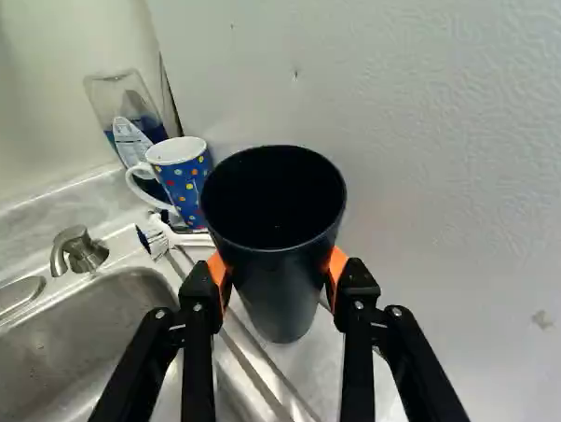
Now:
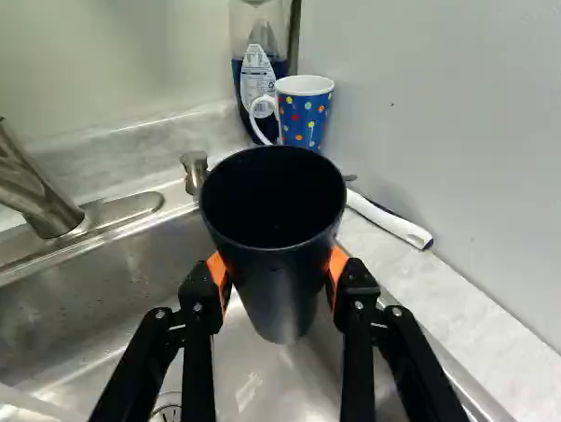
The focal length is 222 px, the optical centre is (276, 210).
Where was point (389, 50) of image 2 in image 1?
[231, 122]
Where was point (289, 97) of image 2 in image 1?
[157, 166]
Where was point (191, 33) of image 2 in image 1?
[54, 110]
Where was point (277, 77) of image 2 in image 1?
[154, 141]
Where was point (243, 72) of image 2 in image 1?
[117, 141]
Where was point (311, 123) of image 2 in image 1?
[189, 185]
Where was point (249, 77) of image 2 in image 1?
[124, 145]
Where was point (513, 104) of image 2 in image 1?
hidden
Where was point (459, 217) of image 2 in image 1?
hidden
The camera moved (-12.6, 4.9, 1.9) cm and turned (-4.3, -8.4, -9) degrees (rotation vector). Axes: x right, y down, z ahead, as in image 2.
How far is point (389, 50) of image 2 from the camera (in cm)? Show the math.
Same point in image 1: (231, 122)
Lens distortion: small
Without the rotation = (231, 122) rotated by (4.3, 8.4, 9) degrees = (279, 100)
Shift in x = 279 - 389 = -110 px
Pixels from centre = 279 - 276 = 3 px
Depth = (focal length * move right - pixels from centre * move ahead) / shift = (222 * (-12.6) - 3 * 1.9) / (-110) = (-2797.2 - 5.7) / (-110) = -2802.9 / (-110) = 25.5 cm
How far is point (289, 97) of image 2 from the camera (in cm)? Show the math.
Same point in image 1: (157, 166)
Lens distortion: small
Without the rotation = (157, 166) rotated by (4.3, 8.4, 9) degrees = (203, 137)
Shift in x = 203 - 289 = -86 px
Pixels from centre = 203 - 276 = -73 px
Depth = (focal length * move right - pixels from centre * move ahead) / shift = (222 * (-12.6) - (-73) * 1.9) / (-86) = (-2797.2 - (-138.7)) / (-86) = -2658.5 / (-86) = 30.9 cm
